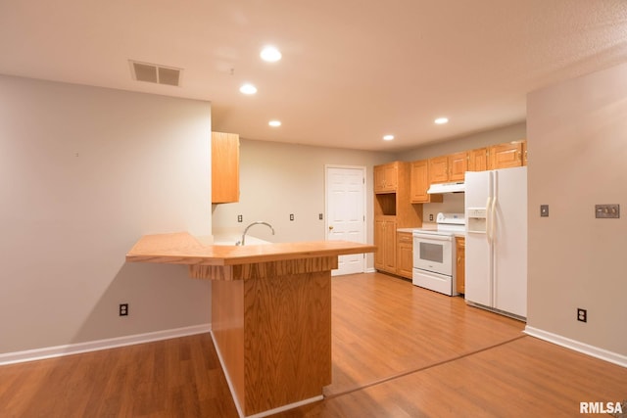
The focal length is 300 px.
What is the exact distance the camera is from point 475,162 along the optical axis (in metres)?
4.29

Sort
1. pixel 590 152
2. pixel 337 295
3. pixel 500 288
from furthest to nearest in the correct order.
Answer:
pixel 337 295
pixel 500 288
pixel 590 152

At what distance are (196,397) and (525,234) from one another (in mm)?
3564

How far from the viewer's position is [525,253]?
333 centimetres

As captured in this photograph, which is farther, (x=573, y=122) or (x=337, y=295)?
(x=337, y=295)

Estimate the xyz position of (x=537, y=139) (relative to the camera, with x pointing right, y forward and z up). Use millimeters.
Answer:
(2202, 2938, 684)

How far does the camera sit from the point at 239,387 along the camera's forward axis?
1868 mm

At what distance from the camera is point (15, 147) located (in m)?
2.54

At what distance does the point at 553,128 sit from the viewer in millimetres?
2824

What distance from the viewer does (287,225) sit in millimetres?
5211

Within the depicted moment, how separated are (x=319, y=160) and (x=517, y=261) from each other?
3.40 metres

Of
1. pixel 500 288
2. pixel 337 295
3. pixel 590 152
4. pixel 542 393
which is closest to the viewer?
pixel 542 393

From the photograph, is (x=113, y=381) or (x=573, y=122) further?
(x=573, y=122)

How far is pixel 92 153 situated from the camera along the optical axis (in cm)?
276

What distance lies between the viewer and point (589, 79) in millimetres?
2594

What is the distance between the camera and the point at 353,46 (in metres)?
2.13

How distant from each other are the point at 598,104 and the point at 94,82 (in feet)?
14.4

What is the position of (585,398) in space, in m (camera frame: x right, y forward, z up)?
(1.80, 1.97, -1.26)

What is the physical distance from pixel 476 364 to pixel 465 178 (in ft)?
8.06

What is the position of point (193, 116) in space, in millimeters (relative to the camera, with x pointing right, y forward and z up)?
(-1249, 3107, 969)

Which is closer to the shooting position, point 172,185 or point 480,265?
point 172,185

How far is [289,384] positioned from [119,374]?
145 cm

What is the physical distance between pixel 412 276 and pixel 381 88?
11.0ft
